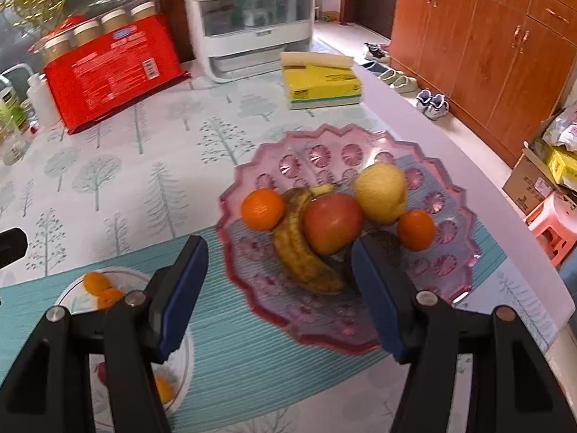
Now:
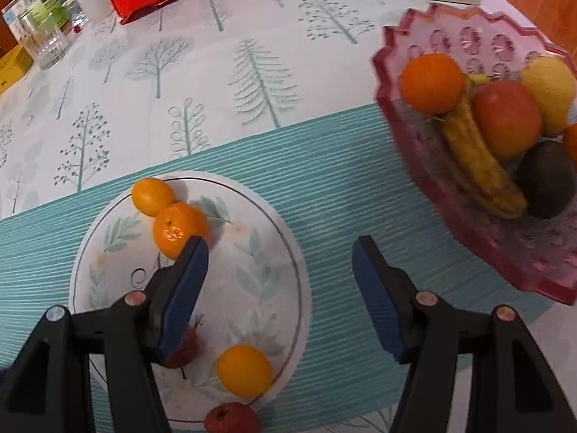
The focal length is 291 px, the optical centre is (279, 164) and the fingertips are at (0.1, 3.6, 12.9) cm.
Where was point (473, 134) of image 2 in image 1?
[293, 242]
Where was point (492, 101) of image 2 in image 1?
[316, 213]
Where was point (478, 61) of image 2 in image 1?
[327, 171]
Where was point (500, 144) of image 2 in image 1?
[319, 244]
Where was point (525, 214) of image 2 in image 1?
[344, 290]
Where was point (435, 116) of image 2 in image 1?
[267, 230]
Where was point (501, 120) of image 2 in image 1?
[320, 227]
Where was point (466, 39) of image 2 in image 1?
[316, 155]
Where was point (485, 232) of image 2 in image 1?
[296, 307]
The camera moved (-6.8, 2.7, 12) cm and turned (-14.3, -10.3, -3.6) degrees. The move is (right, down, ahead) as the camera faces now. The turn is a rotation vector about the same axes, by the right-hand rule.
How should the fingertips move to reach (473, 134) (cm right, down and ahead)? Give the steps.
Same point in image 1: (293, 242)
Lens distortion: too large to triangulate
Estimated depth ≈ 16.5 cm
Right of the camera ≈ 13.1 cm
Down from the camera ≈ -2.0 cm
From the fingertips = (right, down, depth) - fingertips = (13.1, -2.0, 16.5) - (0.1, 3.6, 12.9) = (13.0, -5.6, 3.6) cm
If I closed now, would that point be between the fingertips? no
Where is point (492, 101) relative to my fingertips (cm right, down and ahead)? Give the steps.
Same point in image 1: (316, 213)
Lens distortion: too large to triangulate
Estimated depth ≈ 16.8 cm
Right of the camera ≈ 15.6 cm
Down from the camera ≈ -4.6 cm
From the fingertips = (right, down, depth) - fingertips = (15.6, -4.6, 16.8) - (0.1, 3.6, 12.9) = (15.5, -8.2, 3.9) cm
If I closed now, would that point be between the fingertips? no
